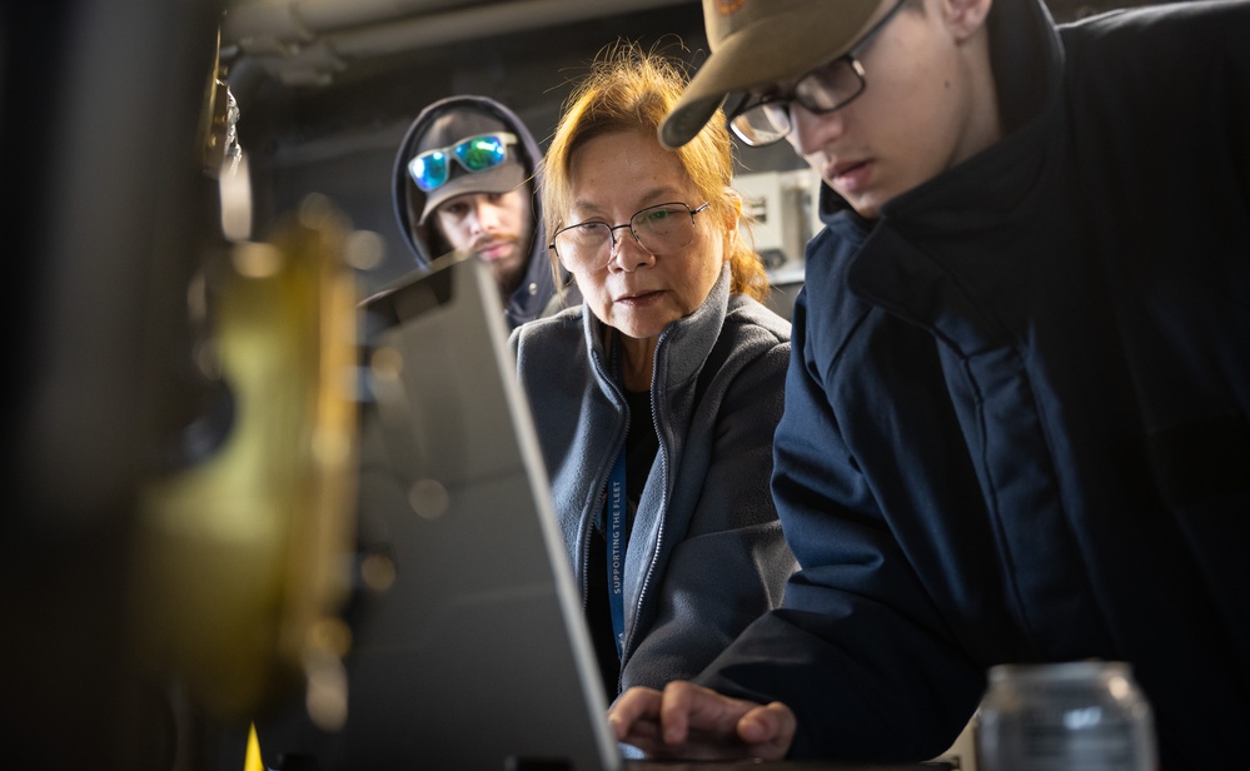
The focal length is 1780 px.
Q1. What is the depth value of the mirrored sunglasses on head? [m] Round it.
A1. 2.0m.

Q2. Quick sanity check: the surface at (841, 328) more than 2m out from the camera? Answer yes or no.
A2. No.

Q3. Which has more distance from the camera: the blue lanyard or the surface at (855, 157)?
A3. The blue lanyard.

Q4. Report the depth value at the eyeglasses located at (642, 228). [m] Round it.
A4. 1.6m.

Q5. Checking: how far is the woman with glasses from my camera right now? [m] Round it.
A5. 1.5m.

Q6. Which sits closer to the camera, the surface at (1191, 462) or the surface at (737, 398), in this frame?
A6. The surface at (1191, 462).

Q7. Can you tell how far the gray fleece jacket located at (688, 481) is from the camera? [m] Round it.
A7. 1.5m.

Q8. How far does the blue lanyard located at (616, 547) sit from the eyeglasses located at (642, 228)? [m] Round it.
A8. 0.3m.

